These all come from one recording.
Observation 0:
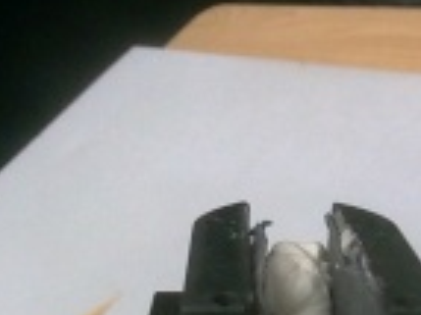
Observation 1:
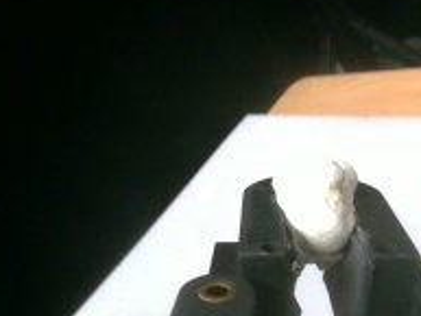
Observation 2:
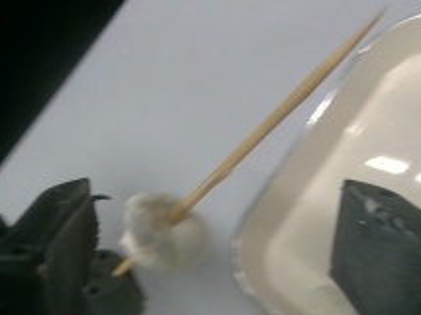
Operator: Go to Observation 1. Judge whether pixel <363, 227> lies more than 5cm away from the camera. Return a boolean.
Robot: True
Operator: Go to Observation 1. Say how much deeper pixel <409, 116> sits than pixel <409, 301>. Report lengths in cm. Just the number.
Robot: 37.7
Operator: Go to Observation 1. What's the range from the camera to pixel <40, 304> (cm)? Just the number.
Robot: 103.2
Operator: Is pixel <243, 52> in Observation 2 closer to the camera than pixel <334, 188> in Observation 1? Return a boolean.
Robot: False
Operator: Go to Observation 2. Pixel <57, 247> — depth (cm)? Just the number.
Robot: 7.5
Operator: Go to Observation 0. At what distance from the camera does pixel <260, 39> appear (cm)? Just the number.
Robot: 55.4
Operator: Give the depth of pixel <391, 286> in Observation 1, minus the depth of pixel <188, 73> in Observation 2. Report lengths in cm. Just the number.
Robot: -24.8
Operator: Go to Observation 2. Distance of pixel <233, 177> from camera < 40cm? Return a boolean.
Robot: True
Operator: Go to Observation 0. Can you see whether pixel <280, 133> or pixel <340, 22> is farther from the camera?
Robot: pixel <340, 22>
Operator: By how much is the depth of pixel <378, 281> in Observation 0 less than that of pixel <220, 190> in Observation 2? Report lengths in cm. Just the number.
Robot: 16.4
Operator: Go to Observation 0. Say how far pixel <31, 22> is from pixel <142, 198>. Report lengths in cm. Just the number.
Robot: 73.3
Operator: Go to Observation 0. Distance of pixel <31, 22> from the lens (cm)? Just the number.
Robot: 106.6
